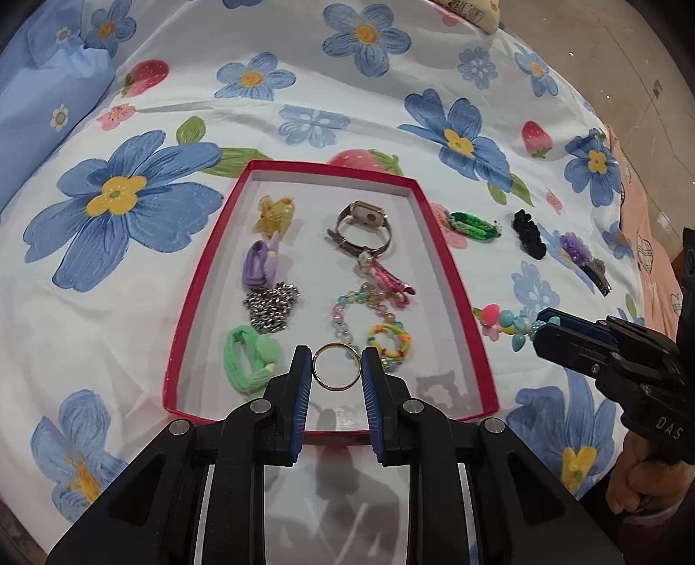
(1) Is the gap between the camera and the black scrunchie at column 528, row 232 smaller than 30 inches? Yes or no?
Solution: yes
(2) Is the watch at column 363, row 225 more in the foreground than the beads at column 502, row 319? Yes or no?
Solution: no
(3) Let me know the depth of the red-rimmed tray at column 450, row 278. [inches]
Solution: 9.4
